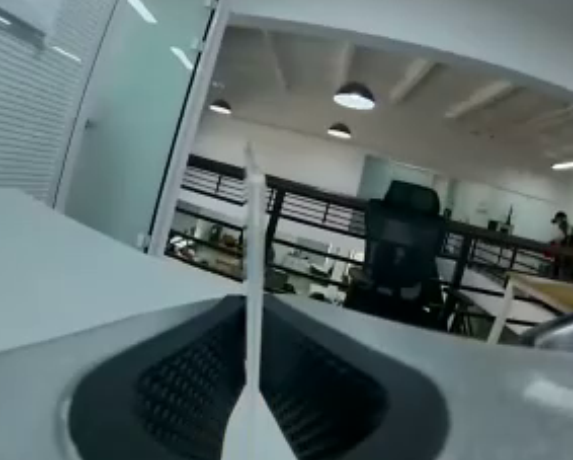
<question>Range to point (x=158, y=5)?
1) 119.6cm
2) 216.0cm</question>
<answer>1</answer>
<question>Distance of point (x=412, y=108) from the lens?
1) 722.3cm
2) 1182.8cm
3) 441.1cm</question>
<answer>3</answer>
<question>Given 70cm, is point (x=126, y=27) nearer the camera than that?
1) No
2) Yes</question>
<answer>1</answer>
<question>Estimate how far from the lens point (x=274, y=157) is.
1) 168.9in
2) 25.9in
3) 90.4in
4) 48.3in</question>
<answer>1</answer>
